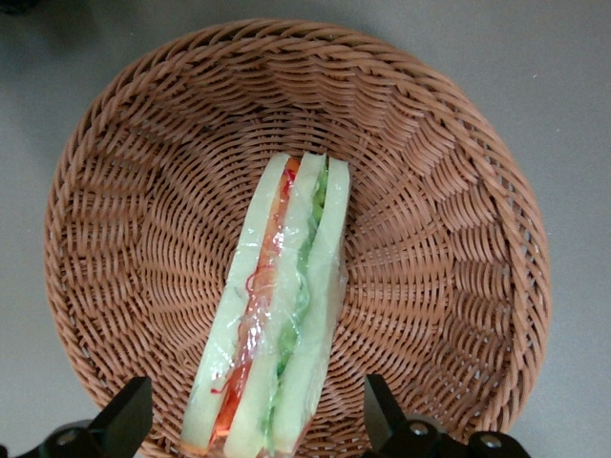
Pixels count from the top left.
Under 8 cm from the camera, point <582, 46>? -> Nope.
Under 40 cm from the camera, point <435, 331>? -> Yep.
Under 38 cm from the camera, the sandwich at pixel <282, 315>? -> Yep.
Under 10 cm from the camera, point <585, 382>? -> Nope.
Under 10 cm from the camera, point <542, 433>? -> Nope.
